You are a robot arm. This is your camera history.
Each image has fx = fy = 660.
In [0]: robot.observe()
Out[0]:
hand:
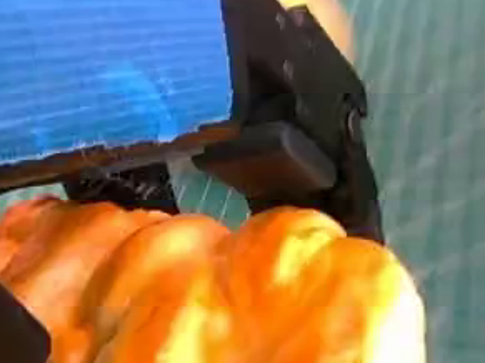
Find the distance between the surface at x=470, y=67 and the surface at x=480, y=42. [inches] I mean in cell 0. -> Somewhere around 0.6 in.
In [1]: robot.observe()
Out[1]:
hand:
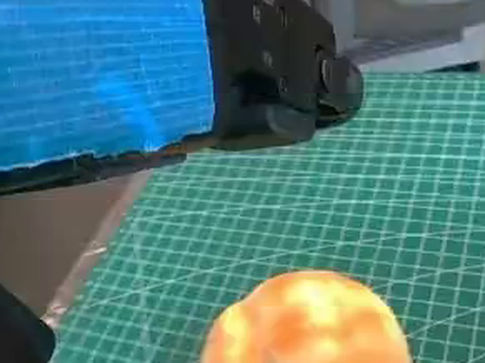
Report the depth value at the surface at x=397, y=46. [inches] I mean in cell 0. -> The camera is 10.4 in from the surface at x=397, y=46.
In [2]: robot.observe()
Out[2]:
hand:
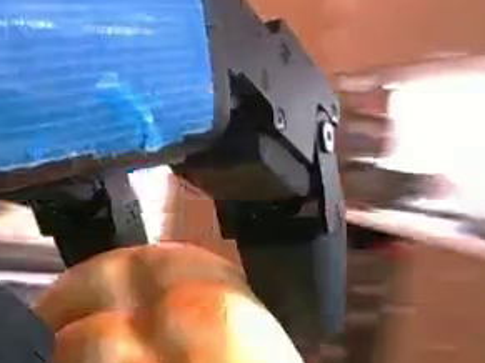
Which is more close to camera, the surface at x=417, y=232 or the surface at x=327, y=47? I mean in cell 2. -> Pretty sure it's the surface at x=417, y=232.
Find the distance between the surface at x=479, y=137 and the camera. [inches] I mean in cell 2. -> About 103.6 in from the camera.
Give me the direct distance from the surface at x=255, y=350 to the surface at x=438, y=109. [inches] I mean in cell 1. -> Best guess: 8.4 in.
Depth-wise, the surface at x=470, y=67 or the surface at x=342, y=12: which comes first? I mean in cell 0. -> The surface at x=470, y=67 is in front.
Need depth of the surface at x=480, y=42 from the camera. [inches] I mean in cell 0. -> It's roughly 9.9 in from the lens.
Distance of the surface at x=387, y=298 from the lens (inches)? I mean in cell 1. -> The surface at x=387, y=298 sits about 11.4 in away.
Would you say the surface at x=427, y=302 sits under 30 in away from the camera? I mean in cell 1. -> Yes
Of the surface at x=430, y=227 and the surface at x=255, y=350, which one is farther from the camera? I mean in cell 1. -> That would be the surface at x=430, y=227.
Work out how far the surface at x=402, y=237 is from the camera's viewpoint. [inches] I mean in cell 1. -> 12.4 in from the camera.
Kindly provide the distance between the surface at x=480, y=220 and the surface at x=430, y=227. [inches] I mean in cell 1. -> 0.9 in or so.
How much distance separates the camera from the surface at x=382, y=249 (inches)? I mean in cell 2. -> I'd estimate 110.0 in.
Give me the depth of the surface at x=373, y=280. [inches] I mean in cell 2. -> Depth: 110.5 in.
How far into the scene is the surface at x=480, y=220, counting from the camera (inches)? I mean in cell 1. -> Its depth is about 12.3 in.
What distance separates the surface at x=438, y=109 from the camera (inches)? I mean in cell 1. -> Somewhere near 15.1 in.
